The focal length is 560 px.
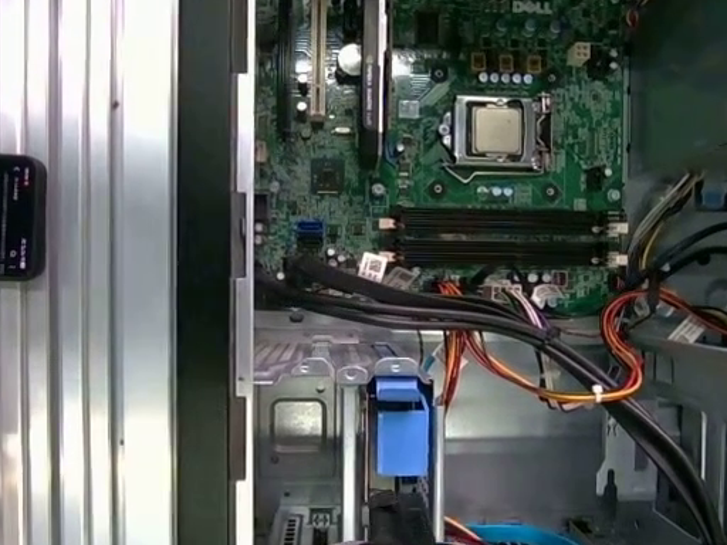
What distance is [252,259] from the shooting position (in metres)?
0.211

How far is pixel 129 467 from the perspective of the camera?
0.366 m

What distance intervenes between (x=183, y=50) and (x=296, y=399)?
235 mm

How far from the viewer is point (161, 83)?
1.225 feet

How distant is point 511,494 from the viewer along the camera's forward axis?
1.241 feet

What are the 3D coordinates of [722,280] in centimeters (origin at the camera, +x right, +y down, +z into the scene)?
(24.7, 0.5, 38.3)

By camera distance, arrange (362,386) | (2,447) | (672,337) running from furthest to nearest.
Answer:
(2,447)
(672,337)
(362,386)

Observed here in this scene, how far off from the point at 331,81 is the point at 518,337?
195 mm

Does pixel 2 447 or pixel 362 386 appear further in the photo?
pixel 2 447

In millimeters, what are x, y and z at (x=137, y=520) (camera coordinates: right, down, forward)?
(-151, 165, 366)

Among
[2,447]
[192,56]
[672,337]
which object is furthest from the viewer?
[2,447]

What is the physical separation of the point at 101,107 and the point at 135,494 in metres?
0.257

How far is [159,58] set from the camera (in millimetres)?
374

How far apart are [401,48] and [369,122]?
10.0 centimetres

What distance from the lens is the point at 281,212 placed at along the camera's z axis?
1.170 ft

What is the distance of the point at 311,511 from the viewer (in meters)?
0.357

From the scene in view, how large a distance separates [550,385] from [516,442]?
0.082m

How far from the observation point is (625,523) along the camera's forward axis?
361 mm

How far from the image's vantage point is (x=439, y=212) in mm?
359

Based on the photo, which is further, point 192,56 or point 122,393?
point 122,393

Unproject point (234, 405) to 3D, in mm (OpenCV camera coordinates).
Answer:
(-47, 49, 205)
